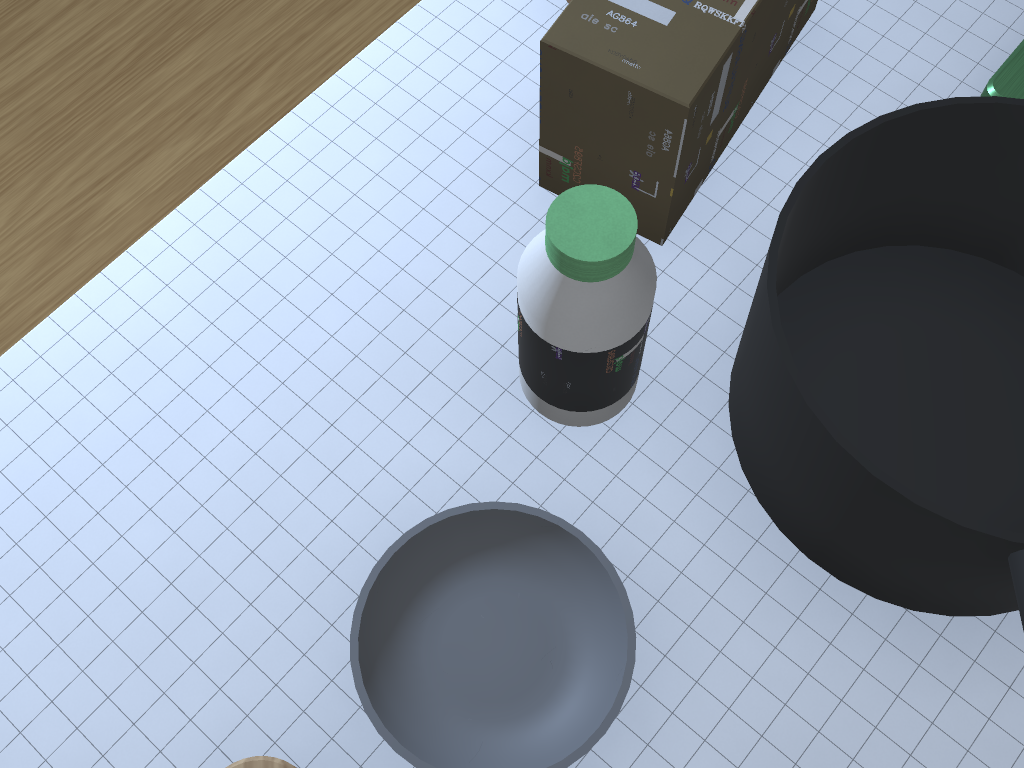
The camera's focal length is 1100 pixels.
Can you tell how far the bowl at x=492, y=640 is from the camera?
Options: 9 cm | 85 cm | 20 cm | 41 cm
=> 41 cm
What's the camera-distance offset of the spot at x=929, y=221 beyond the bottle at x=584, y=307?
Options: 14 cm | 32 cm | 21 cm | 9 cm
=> 9 cm
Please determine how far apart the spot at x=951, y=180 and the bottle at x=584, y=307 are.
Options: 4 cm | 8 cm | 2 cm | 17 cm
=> 17 cm
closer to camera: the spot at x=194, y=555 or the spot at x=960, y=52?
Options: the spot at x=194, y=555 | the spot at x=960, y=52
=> the spot at x=194, y=555
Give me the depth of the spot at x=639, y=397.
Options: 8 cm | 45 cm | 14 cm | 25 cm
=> 45 cm
